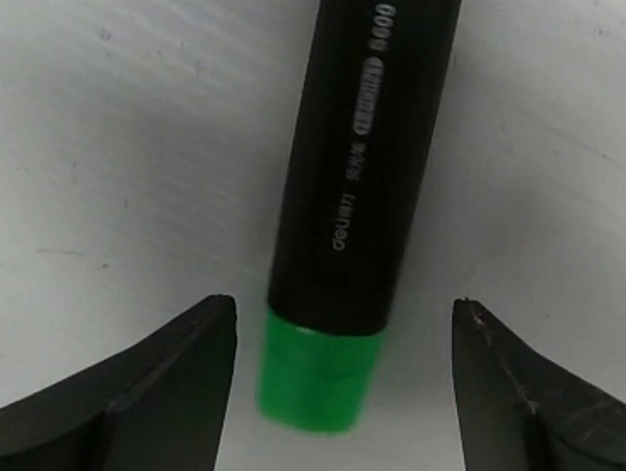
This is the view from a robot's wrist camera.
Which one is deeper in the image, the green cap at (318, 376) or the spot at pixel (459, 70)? green cap at (318, 376)
